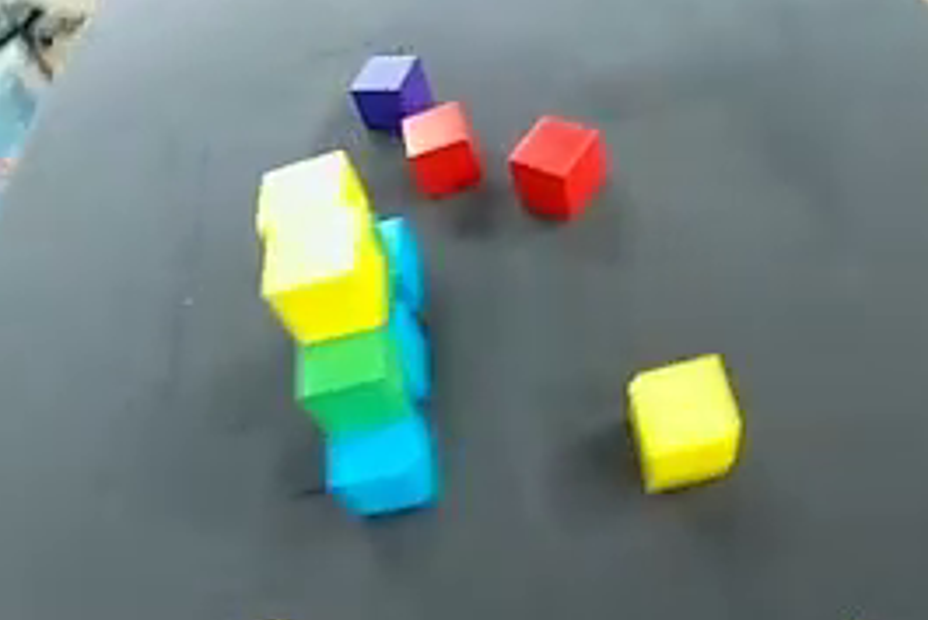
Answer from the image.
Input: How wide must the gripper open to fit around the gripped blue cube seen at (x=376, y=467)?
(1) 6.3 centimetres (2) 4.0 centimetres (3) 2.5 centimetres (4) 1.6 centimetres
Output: (2) 4.0 centimetres
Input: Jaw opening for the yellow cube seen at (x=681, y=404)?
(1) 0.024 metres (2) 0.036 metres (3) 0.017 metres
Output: (2) 0.036 metres
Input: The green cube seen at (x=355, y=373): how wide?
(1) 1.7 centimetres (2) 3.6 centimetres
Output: (2) 3.6 centimetres
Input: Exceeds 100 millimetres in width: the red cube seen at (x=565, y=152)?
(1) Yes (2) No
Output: (2) No
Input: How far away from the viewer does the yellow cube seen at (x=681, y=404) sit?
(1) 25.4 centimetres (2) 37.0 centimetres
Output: (1) 25.4 centimetres
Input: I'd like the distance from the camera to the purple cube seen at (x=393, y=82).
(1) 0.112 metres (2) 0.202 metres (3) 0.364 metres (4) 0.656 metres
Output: (3) 0.364 metres
